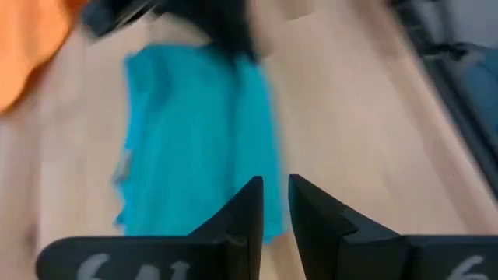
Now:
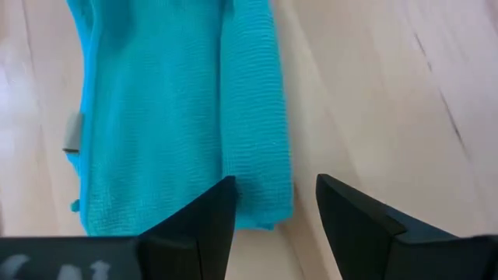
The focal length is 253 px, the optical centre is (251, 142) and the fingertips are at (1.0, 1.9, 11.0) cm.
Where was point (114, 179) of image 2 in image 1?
[150, 205]
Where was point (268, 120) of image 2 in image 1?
[267, 163]
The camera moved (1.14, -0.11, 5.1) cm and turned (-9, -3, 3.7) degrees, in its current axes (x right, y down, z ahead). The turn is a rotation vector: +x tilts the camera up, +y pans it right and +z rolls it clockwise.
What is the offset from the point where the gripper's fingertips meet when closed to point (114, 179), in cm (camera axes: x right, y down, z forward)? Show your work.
Same point in image 1: (150, 205)
Lens distortion: small
Corrected for the turn = (150, 205) rotated by (9, 3, -3.7) degrees = (170, 169)
Parallax in x = 170 − 114 = 56 px
Pixels from centre = 170 − 251 = -81 px
Depth = (focal length × move right − pixels from centre × move ahead) ÷ parallax = (253 × 1.14 − (-81) × 5.1) ÷ 56 = (288.42 − (-413.1)) ÷ 56 = 701.52 ÷ 56 = 12.5 cm
Right of the camera = (x − centre x) × depth ÷ focal length = (114 − 251) × 12.5 ÷ 253 = -6.8 cm
Down from the camera = (y − centre y) × depth ÷ focal length = (179 − 142) × 12.5 ÷ 253 = 1.8 cm
From the fingertips = (right, down, depth) − fingertips = (-6.8, 1.8, 12.5) − (1.0, 1.9, 11.0) = (-7.8, -0.1, 1.5) cm
If I closed now, would that point be between the fingertips? no
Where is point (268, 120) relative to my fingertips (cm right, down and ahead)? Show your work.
Same point in image 1: (267, 163)
Lens distortion: small
Corrected for the turn = (267, 163) rotated by (9, 3, -3.7) degrees = (280, 122)
Parallax in x = 280 − 268 = 12 px
Pixels from centre = 280 − 251 = 29 px
Depth = (focal length × move right − pixels from centre × move ahead) ÷ parallax = (253 × 1.14 − 29 × 5.1) ÷ 12 = (288.42 − 147.9) ÷ 12 = 140.52 ÷ 12 = 11.7 cm
Right of the camera = (x − centre x) × depth ÷ focal length = (268 − 251) × 11.7 ÷ 253 = 0.8 cm
Down from the camera = (y − centre y) × depth ÷ focal length = (120 − 142) × 11.7 ÷ 253 = -1.0 cm
From the fingertips = (right, down, depth) − fingertips = (0.8, -1.0, 11.7) − (1.0, 1.9, 11.0) = (-0.2, -2.9, 0.7) cm
If I closed now, would that point be between the fingertips? no
